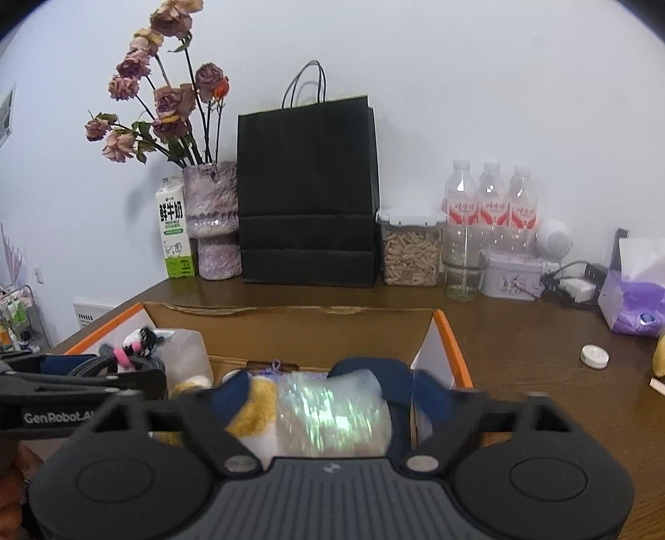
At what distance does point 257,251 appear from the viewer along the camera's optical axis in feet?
1.859

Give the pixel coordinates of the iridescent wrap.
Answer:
(333,420)

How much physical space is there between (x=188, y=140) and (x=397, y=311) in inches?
19.67

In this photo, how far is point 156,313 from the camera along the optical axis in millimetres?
323

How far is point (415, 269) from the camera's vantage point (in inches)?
20.37

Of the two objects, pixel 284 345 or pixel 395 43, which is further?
pixel 395 43

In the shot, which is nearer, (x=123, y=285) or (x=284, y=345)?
(x=284, y=345)

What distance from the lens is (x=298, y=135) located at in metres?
0.476

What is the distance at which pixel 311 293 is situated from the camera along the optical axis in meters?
0.529

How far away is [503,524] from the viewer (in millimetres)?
35

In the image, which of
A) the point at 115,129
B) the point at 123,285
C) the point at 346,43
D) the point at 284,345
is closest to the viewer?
the point at 284,345

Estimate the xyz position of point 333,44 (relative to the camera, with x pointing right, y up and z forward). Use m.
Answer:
(0.000, 0.528, 0.475)

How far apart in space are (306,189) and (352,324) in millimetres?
314

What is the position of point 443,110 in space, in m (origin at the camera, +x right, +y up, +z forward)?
(0.212, 0.365, 0.488)

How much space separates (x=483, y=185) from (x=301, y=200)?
0.340 meters

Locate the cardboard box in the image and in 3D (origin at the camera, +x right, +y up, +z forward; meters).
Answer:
(449, 332), at (0.089, -0.025, 0.226)

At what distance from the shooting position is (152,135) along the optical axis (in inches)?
20.96

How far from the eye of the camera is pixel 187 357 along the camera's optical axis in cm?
25.0

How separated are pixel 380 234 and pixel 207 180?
0.344m
